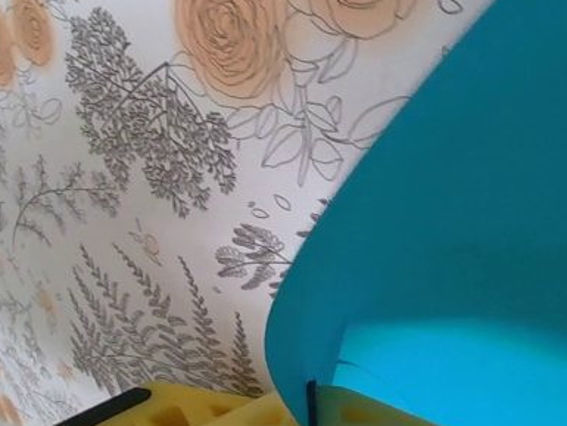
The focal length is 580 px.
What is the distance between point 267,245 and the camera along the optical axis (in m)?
0.158

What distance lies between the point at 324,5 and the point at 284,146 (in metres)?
0.036

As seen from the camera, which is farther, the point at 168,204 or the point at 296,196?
the point at 168,204

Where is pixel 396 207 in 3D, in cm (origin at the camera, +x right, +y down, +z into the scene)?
(2.0, -0.1, 10.1)

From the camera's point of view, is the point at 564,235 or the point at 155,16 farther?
the point at 155,16

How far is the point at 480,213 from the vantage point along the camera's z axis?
91mm

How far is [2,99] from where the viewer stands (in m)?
0.249

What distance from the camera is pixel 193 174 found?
0.558 ft

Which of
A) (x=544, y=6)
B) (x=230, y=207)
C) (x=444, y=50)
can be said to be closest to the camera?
(x=544, y=6)

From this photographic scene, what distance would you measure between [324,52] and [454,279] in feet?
0.182

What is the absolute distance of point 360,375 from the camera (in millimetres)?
119

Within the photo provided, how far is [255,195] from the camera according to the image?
0.505ft

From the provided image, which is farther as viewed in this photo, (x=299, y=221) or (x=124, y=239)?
(x=124, y=239)

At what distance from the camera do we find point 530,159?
84mm

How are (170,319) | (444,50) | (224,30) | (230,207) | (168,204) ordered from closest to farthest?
(444,50), (224,30), (230,207), (168,204), (170,319)

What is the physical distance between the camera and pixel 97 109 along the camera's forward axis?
196mm

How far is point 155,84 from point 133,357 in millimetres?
128

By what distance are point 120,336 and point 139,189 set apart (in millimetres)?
83

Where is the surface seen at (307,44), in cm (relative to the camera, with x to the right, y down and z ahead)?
(0.5, -3.7, 12.4)

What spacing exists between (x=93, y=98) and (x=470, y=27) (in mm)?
138

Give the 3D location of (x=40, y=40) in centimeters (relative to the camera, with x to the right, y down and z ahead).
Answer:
(-8.7, -6.2, 20.7)

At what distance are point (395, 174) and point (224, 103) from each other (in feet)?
0.211

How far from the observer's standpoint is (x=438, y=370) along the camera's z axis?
109 mm
